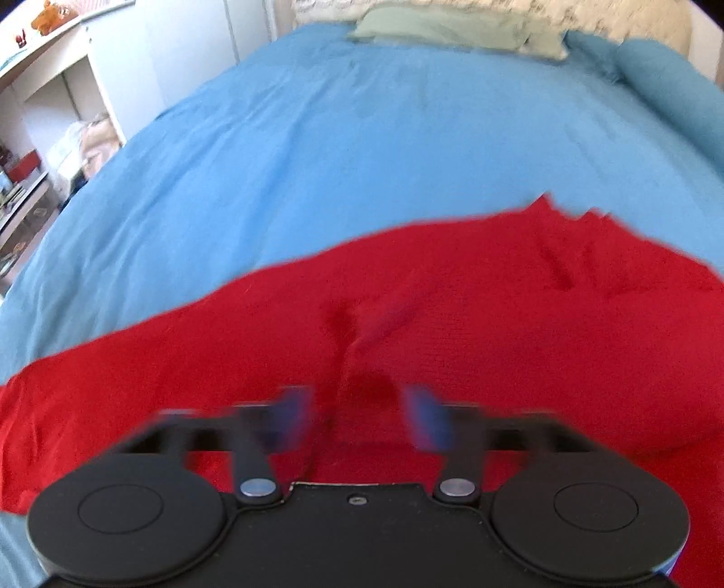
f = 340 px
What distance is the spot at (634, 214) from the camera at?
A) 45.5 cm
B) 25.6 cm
B) 25.6 cm
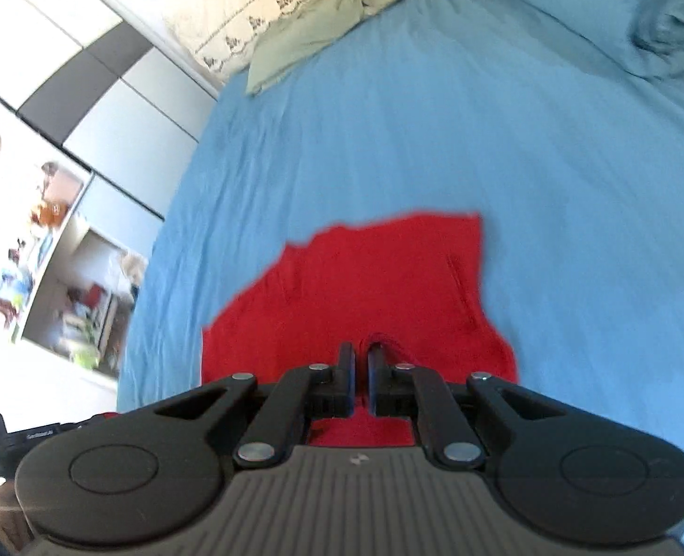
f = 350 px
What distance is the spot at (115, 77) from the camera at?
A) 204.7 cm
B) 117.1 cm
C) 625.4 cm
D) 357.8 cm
B) 117.1 cm
